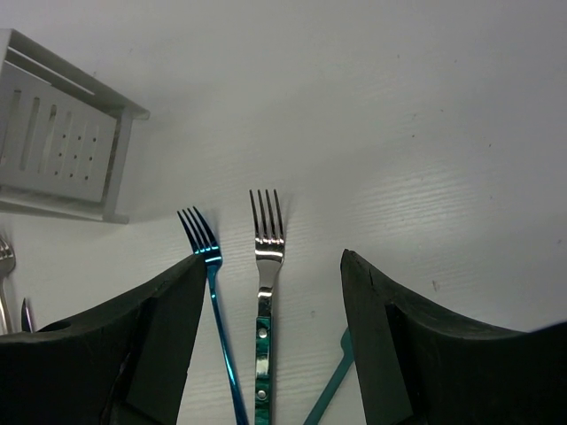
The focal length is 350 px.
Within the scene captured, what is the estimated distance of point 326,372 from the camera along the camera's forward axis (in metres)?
0.26

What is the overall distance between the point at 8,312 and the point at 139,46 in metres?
0.29

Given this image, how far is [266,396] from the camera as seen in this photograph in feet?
0.86

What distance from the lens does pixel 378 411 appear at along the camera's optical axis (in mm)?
92

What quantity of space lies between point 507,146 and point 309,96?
0.15 m

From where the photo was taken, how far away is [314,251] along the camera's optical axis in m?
0.27

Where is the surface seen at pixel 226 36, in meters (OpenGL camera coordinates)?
(-0.052, 0.159, -0.310)

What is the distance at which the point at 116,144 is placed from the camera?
12.33 inches

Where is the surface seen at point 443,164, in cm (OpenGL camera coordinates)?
(11.6, 3.7, -25.5)

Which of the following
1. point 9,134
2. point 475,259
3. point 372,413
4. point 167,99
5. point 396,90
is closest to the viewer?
point 372,413

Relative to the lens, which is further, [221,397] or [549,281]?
[221,397]

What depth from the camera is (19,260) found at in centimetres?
34.8

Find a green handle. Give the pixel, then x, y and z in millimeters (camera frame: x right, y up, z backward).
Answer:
[263,351], at (-17, -104, -268)

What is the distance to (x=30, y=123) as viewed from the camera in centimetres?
22.5

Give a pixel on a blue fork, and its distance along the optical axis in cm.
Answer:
[215,302], 28.8 cm

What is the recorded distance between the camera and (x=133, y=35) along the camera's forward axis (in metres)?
0.34

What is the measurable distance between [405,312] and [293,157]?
0.707ft

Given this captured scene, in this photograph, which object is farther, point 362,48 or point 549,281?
point 362,48

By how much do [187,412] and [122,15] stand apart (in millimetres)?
374
